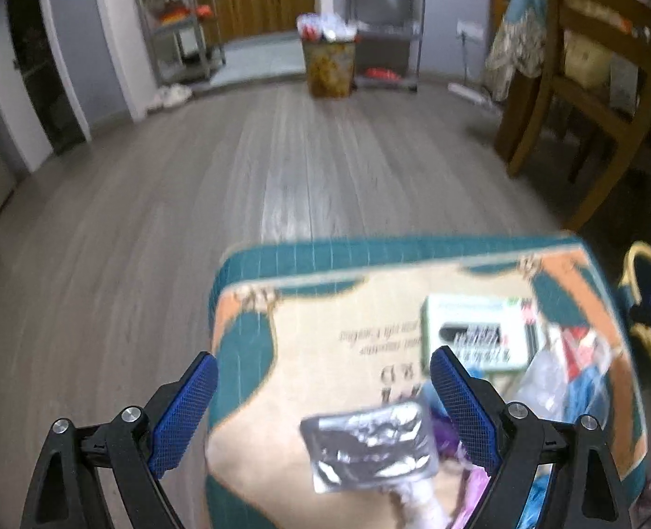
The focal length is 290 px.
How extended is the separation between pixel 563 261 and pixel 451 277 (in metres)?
0.192

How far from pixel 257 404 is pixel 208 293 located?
39.4 cm

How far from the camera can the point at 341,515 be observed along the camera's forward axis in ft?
0.527

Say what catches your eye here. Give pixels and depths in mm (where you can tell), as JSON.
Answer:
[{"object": "white tissue", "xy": [418, 513], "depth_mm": 138}, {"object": "silver foil packet", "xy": [369, 445], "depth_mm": 175}, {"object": "full patterned waste bin", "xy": [329, 65], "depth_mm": 988}, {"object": "wooden chair", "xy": [577, 89]}]

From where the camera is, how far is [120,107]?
1.168 meters

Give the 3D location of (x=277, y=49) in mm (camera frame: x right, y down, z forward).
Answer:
(-435, -1952, 2046)

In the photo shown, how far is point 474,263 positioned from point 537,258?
10.6 cm

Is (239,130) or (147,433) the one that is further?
(239,130)

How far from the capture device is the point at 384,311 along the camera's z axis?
27.1 cm

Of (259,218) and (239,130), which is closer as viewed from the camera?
(259,218)

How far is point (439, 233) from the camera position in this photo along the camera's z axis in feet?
2.100

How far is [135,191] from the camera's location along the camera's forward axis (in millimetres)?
812

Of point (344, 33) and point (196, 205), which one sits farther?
point (344, 33)

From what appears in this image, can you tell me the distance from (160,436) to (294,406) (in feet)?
0.577

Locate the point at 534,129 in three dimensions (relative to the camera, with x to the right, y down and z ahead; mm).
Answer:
(633, -420, 632)

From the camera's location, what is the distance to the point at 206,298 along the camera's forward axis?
55.3 cm

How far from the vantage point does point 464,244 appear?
314 mm

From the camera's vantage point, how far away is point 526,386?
0.175m
